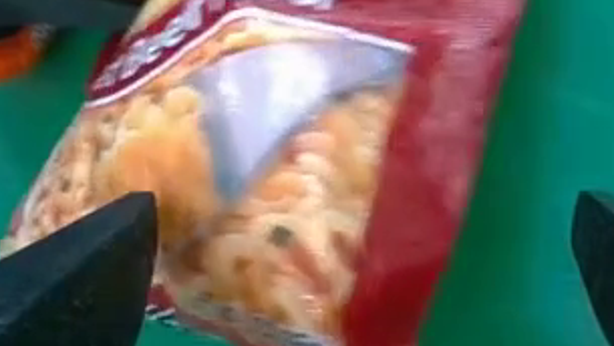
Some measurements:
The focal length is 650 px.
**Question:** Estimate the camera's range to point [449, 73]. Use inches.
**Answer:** approx. 4.0 inches

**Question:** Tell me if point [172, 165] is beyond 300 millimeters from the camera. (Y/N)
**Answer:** N

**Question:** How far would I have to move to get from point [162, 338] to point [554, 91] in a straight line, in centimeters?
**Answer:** approx. 11.7 centimeters

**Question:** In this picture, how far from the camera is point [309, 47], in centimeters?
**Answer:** approx. 10.5 centimeters

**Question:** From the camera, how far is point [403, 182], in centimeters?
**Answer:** approx. 10.0 centimeters

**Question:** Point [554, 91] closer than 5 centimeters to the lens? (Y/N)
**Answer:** N

